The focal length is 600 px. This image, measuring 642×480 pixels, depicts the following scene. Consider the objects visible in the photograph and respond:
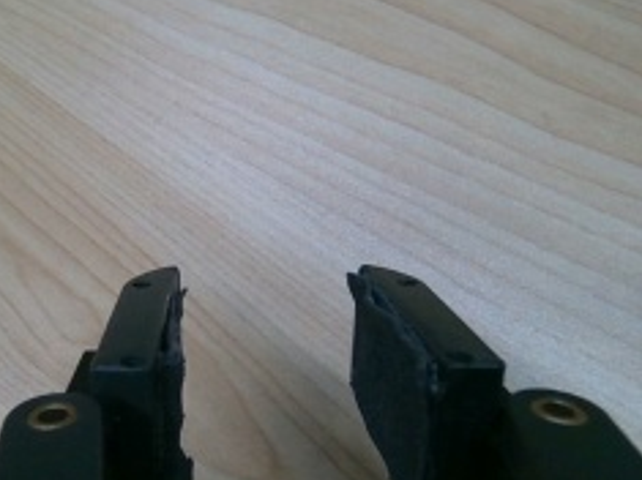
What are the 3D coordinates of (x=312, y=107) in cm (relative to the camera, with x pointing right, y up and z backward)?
(-0.3, 3.4, -15.7)

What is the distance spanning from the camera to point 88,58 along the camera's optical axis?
0.168 meters

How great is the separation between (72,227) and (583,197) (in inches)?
4.69

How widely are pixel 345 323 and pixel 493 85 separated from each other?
7.2 centimetres

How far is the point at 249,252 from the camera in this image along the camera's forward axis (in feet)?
0.453

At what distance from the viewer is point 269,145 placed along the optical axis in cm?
15.2

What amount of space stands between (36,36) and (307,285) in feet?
0.386

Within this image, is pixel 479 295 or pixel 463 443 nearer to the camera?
pixel 463 443

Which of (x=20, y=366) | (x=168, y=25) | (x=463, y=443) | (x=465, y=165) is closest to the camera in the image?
(x=463, y=443)

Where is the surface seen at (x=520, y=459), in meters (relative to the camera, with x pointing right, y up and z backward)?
(0.021, -0.023, -0.065)

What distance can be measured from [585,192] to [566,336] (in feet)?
0.113

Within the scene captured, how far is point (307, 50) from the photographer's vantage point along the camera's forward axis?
0.542 feet

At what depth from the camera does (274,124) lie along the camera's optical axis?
15.5 centimetres

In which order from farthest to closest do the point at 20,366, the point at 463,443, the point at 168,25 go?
the point at 168,25
the point at 20,366
the point at 463,443

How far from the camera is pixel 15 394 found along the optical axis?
4.85 inches

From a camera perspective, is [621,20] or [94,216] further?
[621,20]

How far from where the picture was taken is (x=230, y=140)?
0.502 feet

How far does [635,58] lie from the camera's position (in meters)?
0.159

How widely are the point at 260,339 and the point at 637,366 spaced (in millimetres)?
74

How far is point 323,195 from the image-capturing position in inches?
5.70

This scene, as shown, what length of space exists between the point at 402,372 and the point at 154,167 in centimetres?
9.6

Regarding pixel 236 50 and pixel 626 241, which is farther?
pixel 236 50

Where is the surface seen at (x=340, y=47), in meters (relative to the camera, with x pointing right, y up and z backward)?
(0.004, 0.051, -0.165)
